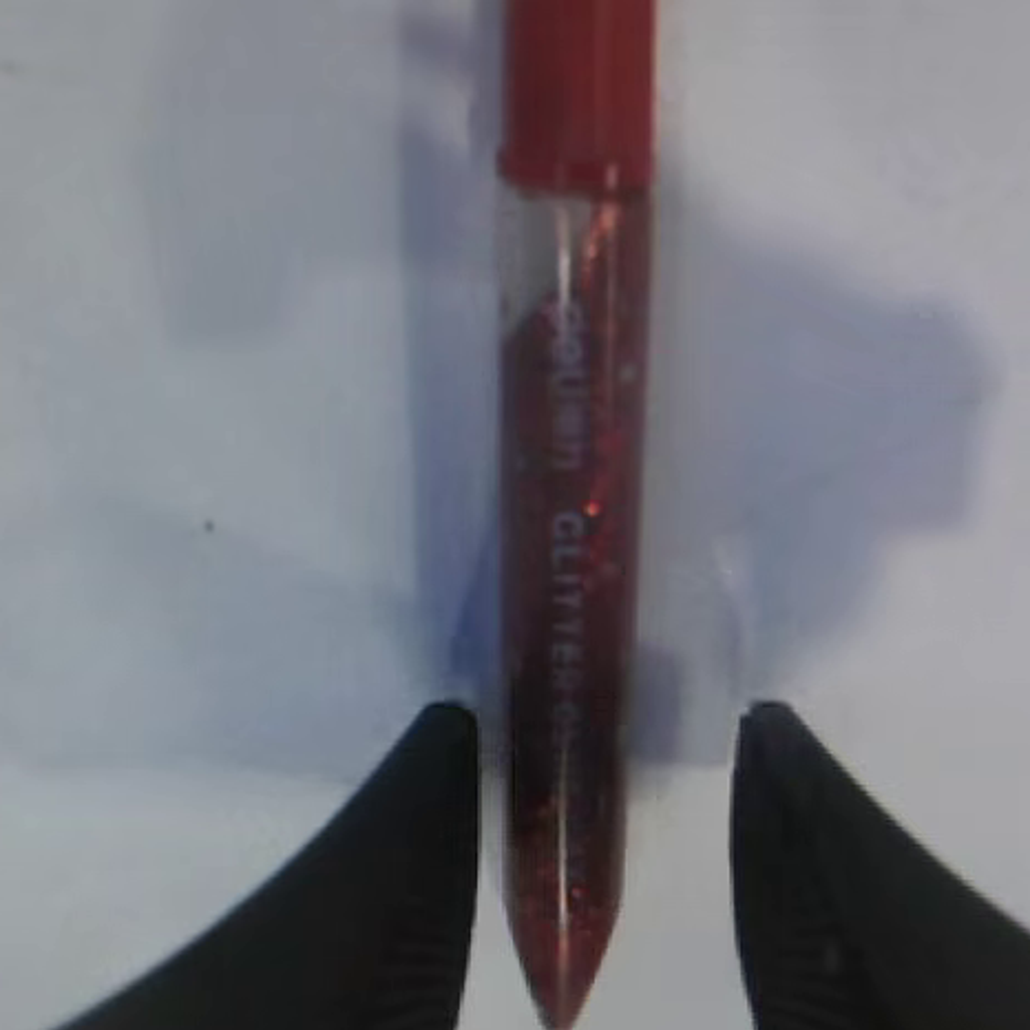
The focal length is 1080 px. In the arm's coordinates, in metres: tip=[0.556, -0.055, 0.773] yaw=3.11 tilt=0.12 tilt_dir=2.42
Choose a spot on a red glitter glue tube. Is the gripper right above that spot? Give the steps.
Red glitter glue tube: at (577, 100)
Going straight down, the gripper lands at: (607, 780)
Error right in the picture ≈ -0.004 m
Error up in the picture ≈ 0.071 m
Picture right, in the arm's axes = (cos(yaw), sin(yaw)) = (cos(3.11), sin(3.11)) = (-1.000, 0.032)
Picture up, in the arm's axes = (-sin(yaw), cos(yaw)) = (-0.032, -1.000)
Move = error right * picture right + error up * picture up = -0.004 * (-1.000, 0.032) + 0.071 * (-0.032, -1.000) = (0.002, -0.071) m
New position = tip + move = (0.556, -0.055) + (0.002, -0.071) = (0.558, -0.126) m
Distance to move = sqrt(0.002^2 + (-0.071)^2) = 0.071 m
Lined up (within 0.02 m)? 0.071 >= 0.02, so no
